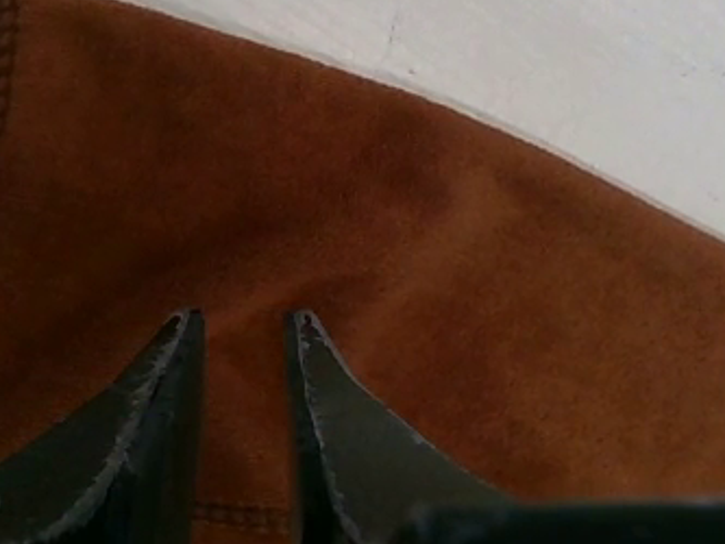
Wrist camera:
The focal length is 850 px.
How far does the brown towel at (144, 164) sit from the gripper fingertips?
2.8 in
